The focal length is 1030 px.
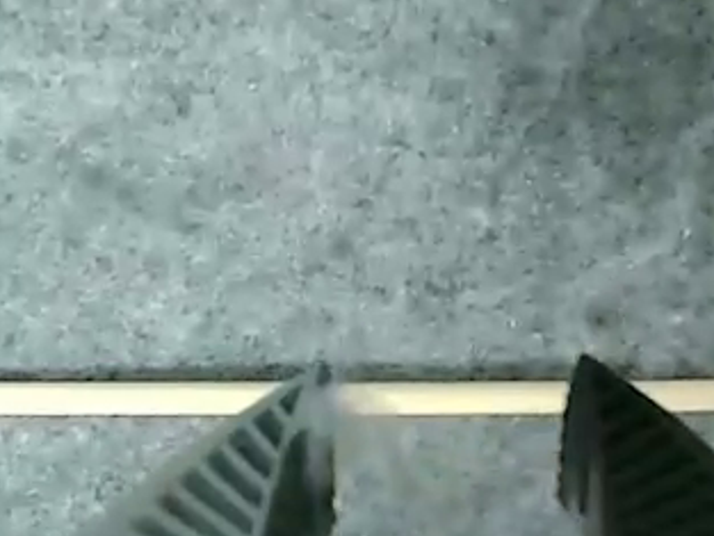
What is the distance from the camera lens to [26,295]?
182mm

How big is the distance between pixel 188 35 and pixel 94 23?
14 mm

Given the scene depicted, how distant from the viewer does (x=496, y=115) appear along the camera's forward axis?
0.164 m

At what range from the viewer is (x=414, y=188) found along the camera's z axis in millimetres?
170

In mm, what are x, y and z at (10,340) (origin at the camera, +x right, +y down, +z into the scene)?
(-61, 13, 186)

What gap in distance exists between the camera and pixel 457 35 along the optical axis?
158mm

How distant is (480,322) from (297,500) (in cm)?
7.7

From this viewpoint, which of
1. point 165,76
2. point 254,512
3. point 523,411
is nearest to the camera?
point 254,512

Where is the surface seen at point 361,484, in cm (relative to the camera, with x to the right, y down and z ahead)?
(0.1, 4.2, 20.0)

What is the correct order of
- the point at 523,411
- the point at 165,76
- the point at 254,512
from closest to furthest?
the point at 254,512 → the point at 165,76 → the point at 523,411

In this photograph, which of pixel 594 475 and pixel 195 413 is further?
pixel 195 413

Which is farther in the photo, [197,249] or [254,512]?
[197,249]

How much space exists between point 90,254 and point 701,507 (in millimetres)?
115

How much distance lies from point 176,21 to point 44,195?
38 mm

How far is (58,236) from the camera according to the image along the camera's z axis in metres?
0.176

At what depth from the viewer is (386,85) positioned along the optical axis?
162mm

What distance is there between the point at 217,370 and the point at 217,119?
0.048 metres

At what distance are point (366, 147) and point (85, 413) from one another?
7.2cm

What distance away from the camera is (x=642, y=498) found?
9.9cm

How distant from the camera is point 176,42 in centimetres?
16.0

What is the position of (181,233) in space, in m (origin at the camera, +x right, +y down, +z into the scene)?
(-0.030, -0.006, 0.175)

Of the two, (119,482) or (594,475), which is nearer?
(594,475)

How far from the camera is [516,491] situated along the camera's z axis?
200 millimetres
